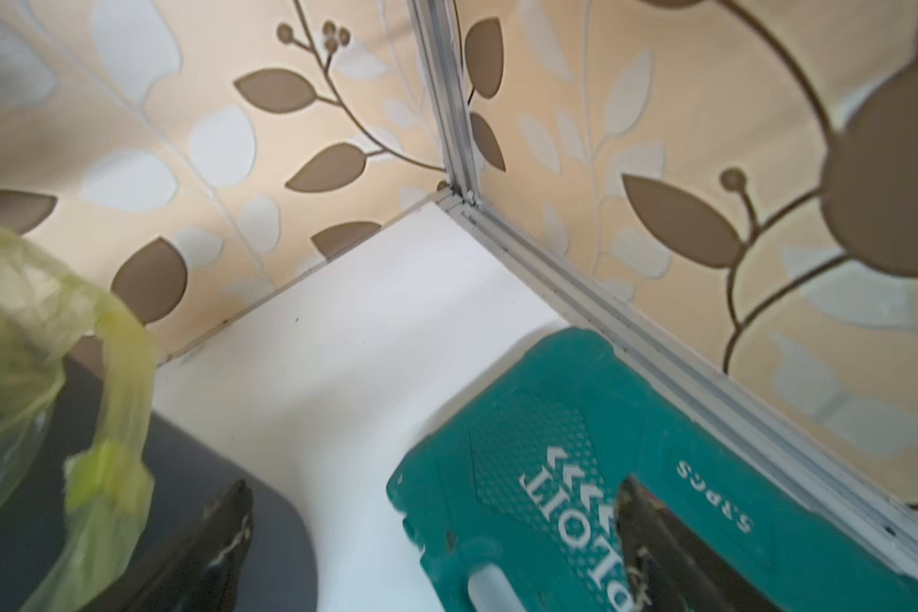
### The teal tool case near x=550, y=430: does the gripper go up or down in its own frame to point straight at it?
down

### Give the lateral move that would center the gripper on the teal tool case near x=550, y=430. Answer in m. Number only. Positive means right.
+0.079

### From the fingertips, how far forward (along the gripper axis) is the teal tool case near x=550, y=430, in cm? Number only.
12.5

